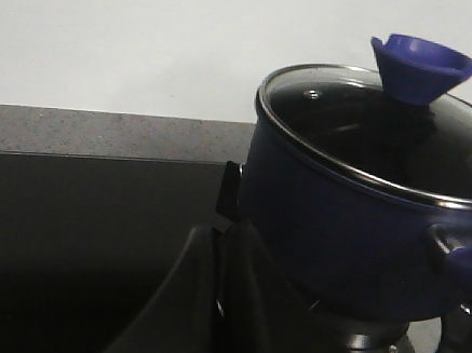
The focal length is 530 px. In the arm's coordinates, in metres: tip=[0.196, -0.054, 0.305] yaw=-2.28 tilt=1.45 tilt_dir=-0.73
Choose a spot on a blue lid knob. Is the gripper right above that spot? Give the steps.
Blue lid knob: at (420, 70)
Where the gripper would land: below the image
Gap right in the image: about 0.108 m
Gap up in the image: about 0.175 m
Image right, in the arm's axes = (cos(yaw), sin(yaw)) = (cos(-2.28), sin(-2.28)) = (-0.651, -0.759)
Image up, in the arm's axes = (-sin(yaw), cos(yaw)) = (0.759, -0.651)
Move = gap right * image right + gap up * image up = 0.108 * (-0.651, -0.759) + 0.175 * (0.759, -0.651) = (0.063, -0.196) m
Goal = tip + move = (0.196, -0.054) + (0.063, -0.196) = (0.259, -0.250) m
Distance to move = sqrt(0.063^2 + (-0.196)^2) = 0.206 m
Lined up (within 0.02 m)? 0.206 >= 0.02, so no
